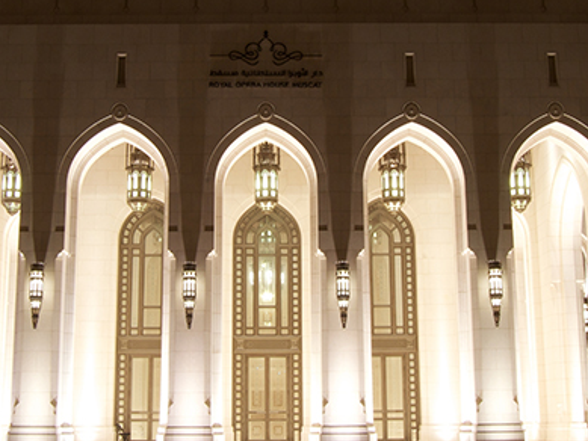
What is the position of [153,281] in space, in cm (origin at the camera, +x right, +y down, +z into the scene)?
(-427, 184, 3200)

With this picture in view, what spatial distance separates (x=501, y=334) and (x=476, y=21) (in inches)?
326

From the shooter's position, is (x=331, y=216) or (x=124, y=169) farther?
(x=124, y=169)

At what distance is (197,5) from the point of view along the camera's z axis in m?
28.4

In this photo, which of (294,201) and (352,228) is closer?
(352,228)

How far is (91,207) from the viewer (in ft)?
104

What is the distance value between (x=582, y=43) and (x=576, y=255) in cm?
656

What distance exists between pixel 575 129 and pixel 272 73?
26.6 feet

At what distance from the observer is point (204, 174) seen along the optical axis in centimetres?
2699

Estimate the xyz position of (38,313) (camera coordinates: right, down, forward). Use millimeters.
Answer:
(-6481, 2344, 26733)

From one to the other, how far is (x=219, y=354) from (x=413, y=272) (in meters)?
8.04

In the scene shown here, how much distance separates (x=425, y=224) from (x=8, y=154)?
1256cm

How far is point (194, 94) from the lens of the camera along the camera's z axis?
27.4 metres

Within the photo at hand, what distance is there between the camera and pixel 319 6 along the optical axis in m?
28.4

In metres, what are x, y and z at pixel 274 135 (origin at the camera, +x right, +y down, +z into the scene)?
(-0.52, -2.27, 27.73)

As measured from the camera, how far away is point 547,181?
31.3 meters

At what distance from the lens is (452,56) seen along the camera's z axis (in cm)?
2777

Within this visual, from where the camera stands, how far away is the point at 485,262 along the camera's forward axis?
27003 millimetres

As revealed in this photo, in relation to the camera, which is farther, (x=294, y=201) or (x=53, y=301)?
(x=294, y=201)

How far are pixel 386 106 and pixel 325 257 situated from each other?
4.28m

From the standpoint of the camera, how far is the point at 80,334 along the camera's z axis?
31.0 metres
